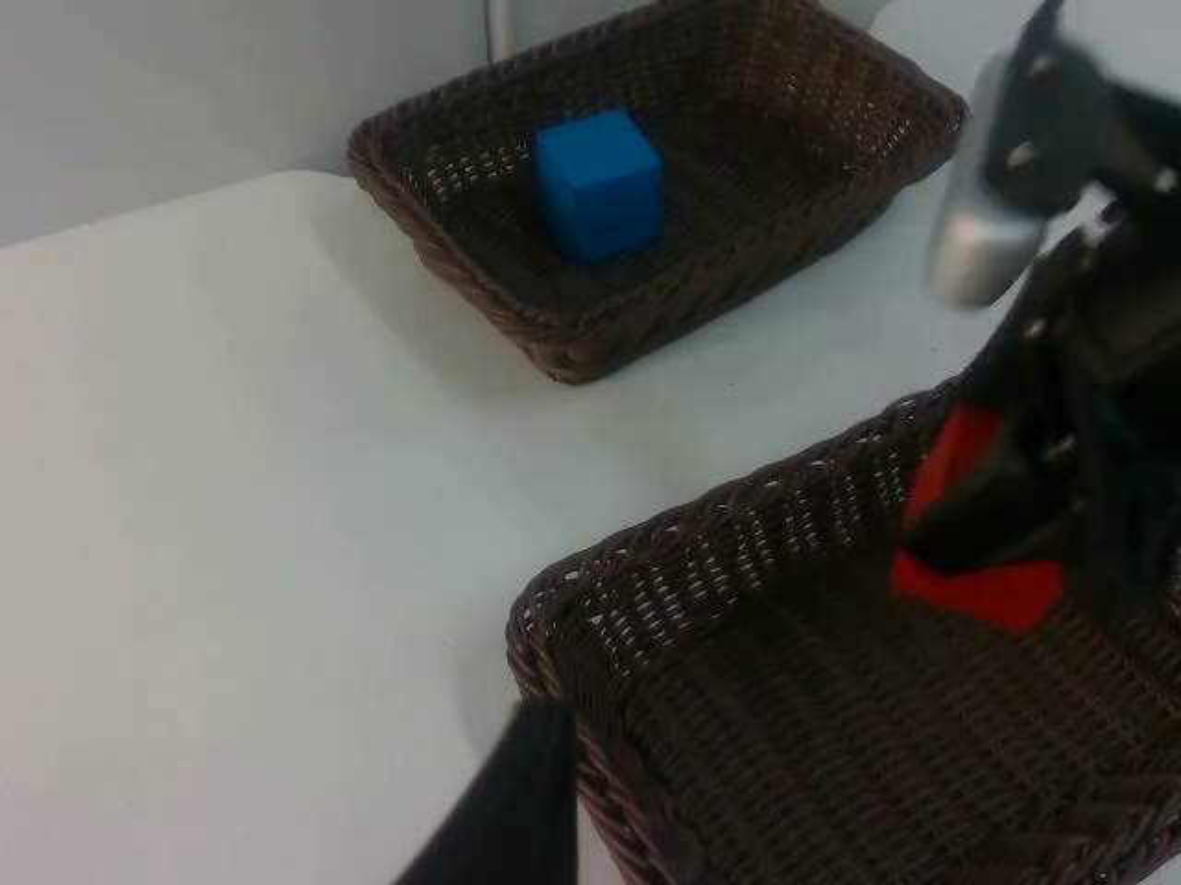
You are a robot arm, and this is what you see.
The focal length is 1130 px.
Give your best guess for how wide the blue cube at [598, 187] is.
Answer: 67 mm
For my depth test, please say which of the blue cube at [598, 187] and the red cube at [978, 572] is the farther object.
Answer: The blue cube
